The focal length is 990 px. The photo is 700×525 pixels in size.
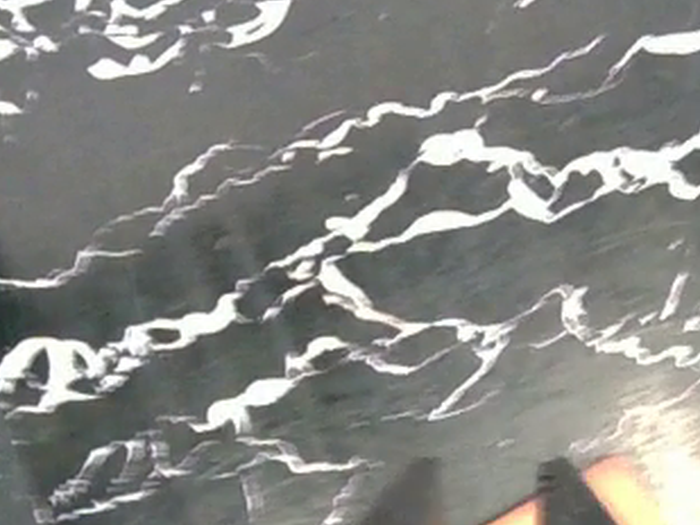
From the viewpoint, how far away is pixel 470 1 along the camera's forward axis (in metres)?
0.378

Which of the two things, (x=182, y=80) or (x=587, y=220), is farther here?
(x=182, y=80)

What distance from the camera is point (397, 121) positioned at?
0.372 m

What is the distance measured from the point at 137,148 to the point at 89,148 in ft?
0.060

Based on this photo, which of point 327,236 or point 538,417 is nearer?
point 538,417

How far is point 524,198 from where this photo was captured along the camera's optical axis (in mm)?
357

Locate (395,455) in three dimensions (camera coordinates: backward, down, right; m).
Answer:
(-0.344, 0.068, 0.017)

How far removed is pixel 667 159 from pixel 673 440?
4.02 inches

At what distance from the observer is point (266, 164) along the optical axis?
377 mm

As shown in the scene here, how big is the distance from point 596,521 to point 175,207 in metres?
0.291

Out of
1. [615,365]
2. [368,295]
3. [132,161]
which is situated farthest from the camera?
[132,161]

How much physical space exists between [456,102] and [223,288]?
0.110 metres

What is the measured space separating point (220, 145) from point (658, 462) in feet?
0.649

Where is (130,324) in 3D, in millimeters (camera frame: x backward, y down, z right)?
(-373, 23, -78)

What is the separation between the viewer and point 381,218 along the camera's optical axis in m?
0.365

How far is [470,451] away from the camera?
1.114 ft

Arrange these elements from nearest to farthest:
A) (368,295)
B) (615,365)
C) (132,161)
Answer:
1. (615,365)
2. (368,295)
3. (132,161)

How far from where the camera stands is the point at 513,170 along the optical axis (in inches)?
14.16

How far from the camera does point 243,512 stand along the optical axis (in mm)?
349

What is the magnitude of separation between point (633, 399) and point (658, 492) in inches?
1.32

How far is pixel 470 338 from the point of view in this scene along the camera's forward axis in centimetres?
34.9

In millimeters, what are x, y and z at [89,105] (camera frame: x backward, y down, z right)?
(-396, -58, -96)

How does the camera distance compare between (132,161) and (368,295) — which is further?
(132,161)
